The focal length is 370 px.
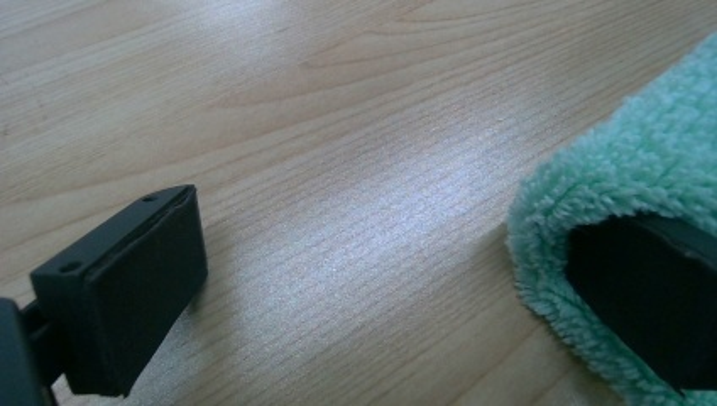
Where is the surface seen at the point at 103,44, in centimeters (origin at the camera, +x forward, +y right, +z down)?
(12.6, -8.8, -5.5)

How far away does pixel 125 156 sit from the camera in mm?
108

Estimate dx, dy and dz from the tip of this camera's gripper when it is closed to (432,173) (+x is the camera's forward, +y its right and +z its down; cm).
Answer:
(0.1, 1.7, -0.4)

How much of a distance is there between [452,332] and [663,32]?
136mm

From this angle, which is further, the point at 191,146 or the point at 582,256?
the point at 191,146

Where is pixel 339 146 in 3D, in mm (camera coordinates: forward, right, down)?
(111, -6, -17)

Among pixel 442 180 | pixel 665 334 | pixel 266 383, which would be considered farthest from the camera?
pixel 442 180

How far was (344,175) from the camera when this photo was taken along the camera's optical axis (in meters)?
0.11

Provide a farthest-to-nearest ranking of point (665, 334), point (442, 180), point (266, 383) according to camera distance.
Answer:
point (442, 180) → point (266, 383) → point (665, 334)

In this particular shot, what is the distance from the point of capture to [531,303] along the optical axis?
90mm

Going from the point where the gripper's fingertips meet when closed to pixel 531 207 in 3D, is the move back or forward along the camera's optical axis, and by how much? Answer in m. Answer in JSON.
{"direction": "back", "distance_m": 0.026}

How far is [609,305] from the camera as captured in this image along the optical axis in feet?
0.24

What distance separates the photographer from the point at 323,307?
9.2 cm

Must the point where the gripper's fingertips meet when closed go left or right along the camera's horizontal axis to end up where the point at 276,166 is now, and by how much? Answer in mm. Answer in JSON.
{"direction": "left", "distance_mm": 29}

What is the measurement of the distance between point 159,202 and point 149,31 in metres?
0.09

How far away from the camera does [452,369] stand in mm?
87

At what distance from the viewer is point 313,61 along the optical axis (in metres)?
0.12

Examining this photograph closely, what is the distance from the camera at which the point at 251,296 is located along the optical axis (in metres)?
0.09

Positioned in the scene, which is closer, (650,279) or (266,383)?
(650,279)

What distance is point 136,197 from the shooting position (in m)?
0.10

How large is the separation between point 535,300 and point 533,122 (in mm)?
58

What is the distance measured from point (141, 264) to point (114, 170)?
59mm

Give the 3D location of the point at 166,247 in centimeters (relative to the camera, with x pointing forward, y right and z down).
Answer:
(7.0, -3.7, 0.9)

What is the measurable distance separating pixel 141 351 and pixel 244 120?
72 millimetres

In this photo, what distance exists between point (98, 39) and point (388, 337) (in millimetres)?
138

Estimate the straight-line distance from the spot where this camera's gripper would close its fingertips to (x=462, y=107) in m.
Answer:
0.04
